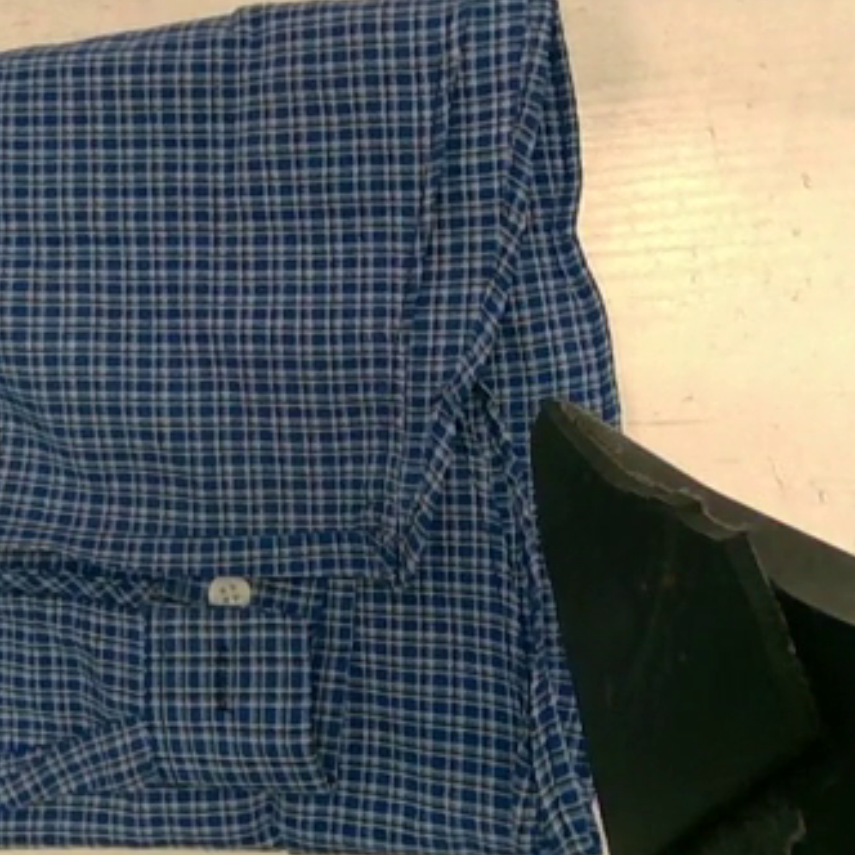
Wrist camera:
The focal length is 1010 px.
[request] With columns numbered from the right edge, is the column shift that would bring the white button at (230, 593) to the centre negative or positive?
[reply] Negative
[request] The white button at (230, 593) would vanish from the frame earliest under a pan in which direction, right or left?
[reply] Right
